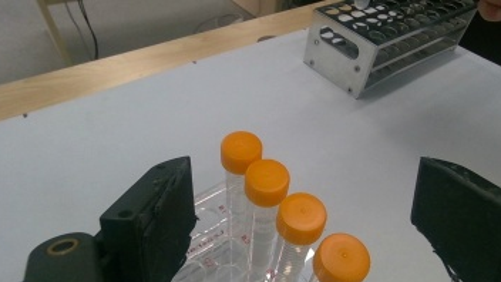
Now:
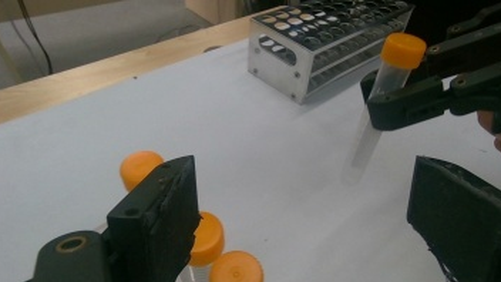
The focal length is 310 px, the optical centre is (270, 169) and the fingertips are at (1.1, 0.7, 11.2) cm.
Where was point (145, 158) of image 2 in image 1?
[245, 139]
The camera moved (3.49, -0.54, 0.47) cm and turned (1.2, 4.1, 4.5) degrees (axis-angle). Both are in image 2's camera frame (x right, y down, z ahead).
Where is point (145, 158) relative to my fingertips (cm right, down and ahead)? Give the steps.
Same point in image 1: (245, 139)
Lens distortion: small
Without the rotation = (245, 139) rotated by (-1.2, -4.1, -4.5) degrees = (221, 148)
Disparity in x = 221 - 145 = 76 px
Pixels from centre = 221 - 270 = -49 px
Depth = (focal length × move right - pixels from centre × move ahead) / disparity = (310 × 3.49 - (-49) × 0.47) / 76 = (1081.9 - (-23.03)) / 76 = 1104.93 / 76 = 14.5 cm
Right of the camera = (x - centre x) × depth / focal length = (145 - 270) × 14.5 / 310 = -5.8 cm
Down from the camera = (y - centre y) × depth / focal length = (158 - 169) × 14.5 / 310 = -0.5 cm
From the fingertips = (right, down, depth) - fingertips = (-5.8, -0.5, 14.5) - (1.1, 0.7, 11.2) = (-6.9, -1.2, 3.3) cm
Between the fingers? no
